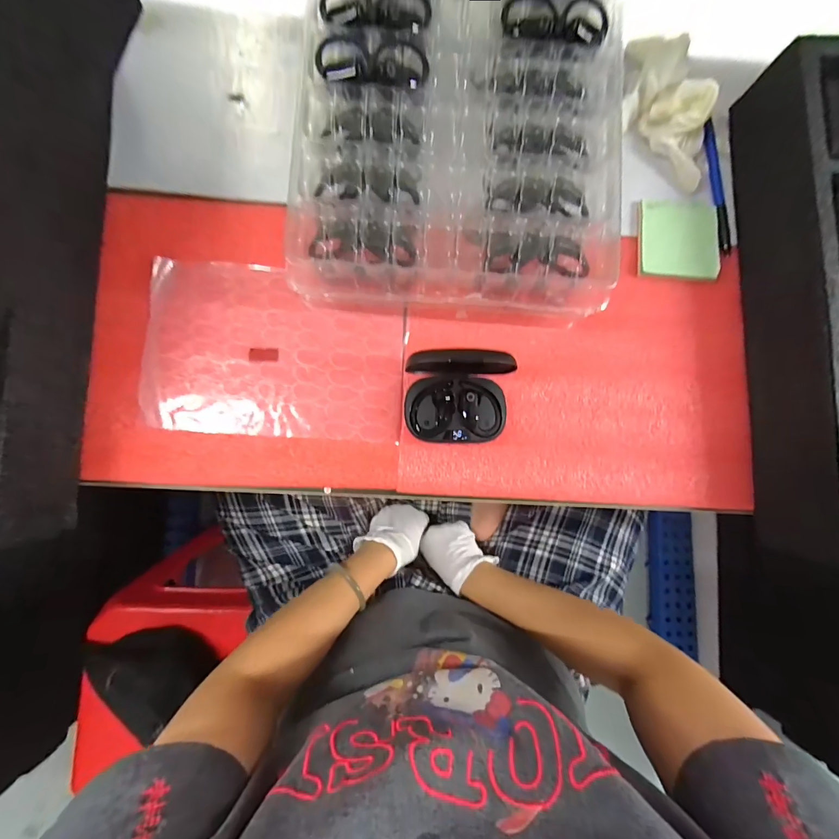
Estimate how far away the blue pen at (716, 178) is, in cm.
39.3
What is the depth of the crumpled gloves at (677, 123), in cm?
37.8
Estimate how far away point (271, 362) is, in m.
0.358
